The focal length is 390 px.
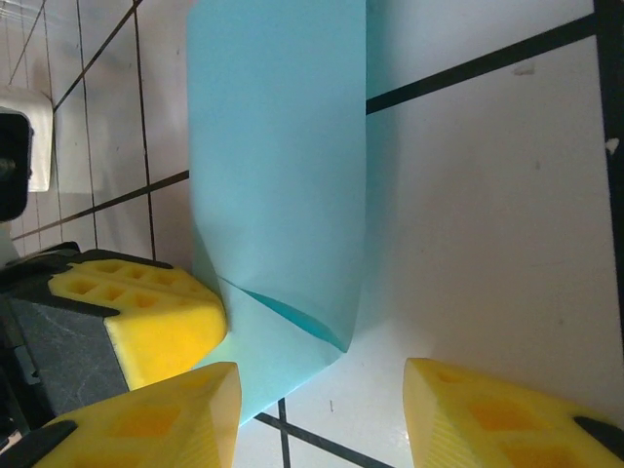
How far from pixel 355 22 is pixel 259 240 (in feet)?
0.231

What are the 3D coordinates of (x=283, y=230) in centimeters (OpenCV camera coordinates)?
(-0.9, -0.2, 12.2)

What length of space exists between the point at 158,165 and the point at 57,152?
0.705 ft

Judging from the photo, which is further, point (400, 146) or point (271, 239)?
point (271, 239)

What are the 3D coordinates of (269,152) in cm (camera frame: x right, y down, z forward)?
(-1.4, -2.8, 12.4)

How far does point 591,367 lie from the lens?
72 millimetres

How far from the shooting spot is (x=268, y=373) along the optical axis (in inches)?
5.25

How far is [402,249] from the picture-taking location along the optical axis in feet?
0.325

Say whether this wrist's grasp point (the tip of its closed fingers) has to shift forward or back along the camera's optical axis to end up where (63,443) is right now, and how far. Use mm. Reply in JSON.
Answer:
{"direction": "back", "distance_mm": 34}

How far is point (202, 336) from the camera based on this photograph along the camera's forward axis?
13.9cm

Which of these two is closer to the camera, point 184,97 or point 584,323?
point 584,323

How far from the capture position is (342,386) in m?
0.116

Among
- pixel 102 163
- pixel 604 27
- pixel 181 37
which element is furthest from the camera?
pixel 102 163

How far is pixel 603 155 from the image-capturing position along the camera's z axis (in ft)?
0.225

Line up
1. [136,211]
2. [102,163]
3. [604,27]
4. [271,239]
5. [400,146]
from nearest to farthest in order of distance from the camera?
[604,27] → [400,146] → [271,239] → [136,211] → [102,163]

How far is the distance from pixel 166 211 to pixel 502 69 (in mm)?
162

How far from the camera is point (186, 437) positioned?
6.1 centimetres

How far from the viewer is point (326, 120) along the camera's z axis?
108mm

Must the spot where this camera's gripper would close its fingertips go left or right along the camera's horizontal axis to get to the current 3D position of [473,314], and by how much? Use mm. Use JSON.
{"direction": "right", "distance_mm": 35}

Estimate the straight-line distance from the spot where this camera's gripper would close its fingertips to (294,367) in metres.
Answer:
0.033

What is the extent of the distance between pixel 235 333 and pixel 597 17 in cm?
13.3

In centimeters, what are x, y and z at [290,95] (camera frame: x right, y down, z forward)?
(-0.7, -4.3, 11.6)

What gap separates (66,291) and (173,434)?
9.7 centimetres

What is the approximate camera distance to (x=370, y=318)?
108 mm

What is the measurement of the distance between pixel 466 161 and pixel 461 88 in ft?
0.054

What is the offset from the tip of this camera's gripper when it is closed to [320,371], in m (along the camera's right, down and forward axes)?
(0.001, 0.008, 0.029)

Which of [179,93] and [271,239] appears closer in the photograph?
[271,239]
